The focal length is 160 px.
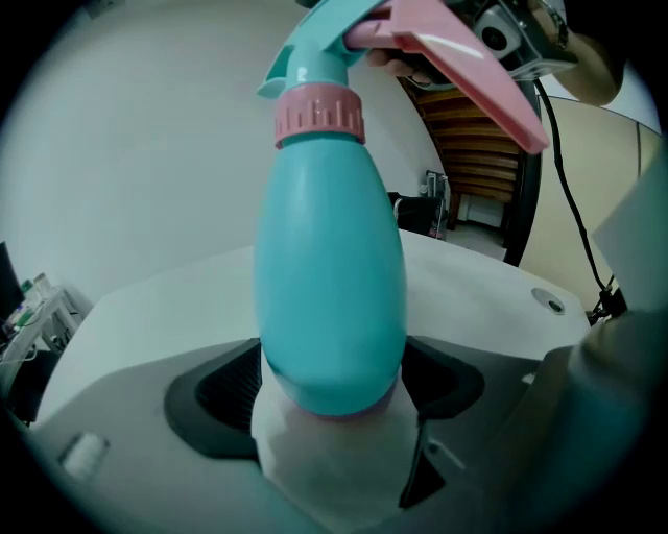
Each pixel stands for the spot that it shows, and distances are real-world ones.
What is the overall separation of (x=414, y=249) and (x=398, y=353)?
0.289m

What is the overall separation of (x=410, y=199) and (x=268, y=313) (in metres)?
1.072

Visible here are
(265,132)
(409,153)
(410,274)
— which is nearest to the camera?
(410,274)

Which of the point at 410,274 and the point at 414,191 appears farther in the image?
the point at 414,191

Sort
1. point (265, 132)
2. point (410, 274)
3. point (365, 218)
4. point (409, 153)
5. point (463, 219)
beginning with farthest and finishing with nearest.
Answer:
point (463, 219), point (409, 153), point (265, 132), point (410, 274), point (365, 218)

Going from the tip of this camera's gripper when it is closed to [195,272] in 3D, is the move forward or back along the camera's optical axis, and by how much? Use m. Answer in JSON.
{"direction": "forward", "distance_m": 0.159}

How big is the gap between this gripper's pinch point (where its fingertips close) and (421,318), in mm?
99

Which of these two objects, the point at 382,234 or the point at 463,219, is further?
the point at 463,219

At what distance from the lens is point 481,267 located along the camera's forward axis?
8.98 inches

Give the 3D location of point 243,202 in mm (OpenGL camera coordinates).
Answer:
(-575, 387, -877)

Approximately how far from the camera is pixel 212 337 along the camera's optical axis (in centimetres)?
14.3

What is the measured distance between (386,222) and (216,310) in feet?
0.763

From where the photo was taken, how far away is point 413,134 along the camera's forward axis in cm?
150.4

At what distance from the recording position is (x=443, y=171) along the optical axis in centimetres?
222.9

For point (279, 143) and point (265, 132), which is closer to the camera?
point (279, 143)

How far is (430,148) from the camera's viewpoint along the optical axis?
1807mm

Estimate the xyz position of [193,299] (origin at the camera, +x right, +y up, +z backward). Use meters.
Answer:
(-0.222, -0.057, -0.196)

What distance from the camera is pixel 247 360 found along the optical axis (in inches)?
2.34

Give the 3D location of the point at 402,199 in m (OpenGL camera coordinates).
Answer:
(0.399, 0.380, -0.850)

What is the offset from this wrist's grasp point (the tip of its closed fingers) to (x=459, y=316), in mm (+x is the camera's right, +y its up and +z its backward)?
(137, -8, -40)

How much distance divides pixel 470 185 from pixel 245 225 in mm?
3539

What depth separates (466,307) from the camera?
0.160 metres

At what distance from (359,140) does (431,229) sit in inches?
67.80

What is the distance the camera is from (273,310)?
60 millimetres

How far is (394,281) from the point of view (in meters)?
0.060

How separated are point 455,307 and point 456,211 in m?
3.694

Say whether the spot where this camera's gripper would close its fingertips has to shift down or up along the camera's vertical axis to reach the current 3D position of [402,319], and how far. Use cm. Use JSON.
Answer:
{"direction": "up", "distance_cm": 2.9}
